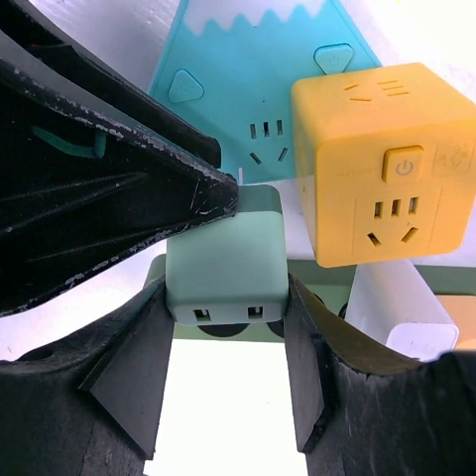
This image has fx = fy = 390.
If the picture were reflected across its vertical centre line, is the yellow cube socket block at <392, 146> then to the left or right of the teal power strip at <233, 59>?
Left
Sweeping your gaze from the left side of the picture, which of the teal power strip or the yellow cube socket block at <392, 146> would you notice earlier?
The teal power strip
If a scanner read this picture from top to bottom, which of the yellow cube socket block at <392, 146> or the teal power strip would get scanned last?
The yellow cube socket block
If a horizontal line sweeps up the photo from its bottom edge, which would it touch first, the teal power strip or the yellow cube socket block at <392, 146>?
The yellow cube socket block
